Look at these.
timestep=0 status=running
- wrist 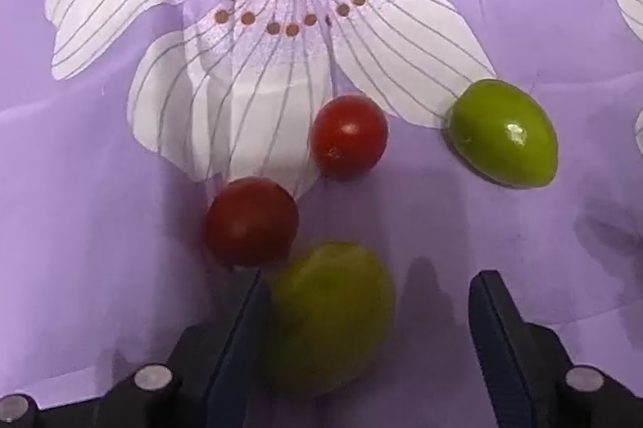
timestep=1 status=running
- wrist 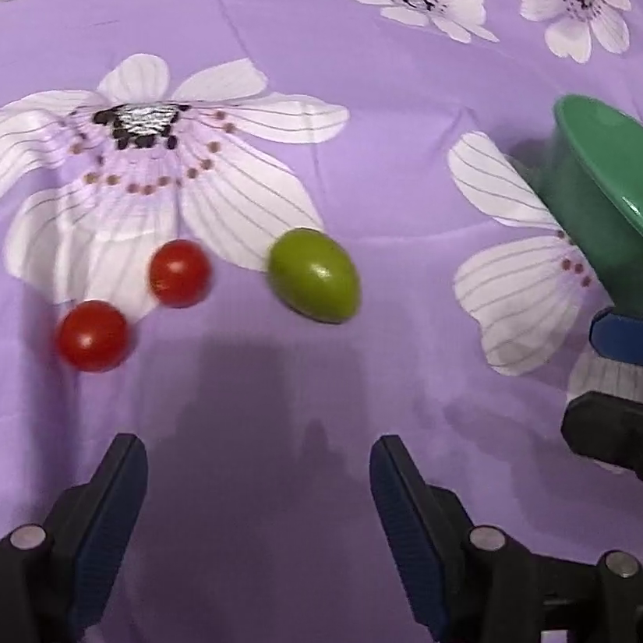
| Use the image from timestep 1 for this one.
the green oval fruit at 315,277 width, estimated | 4.6 centimetres |
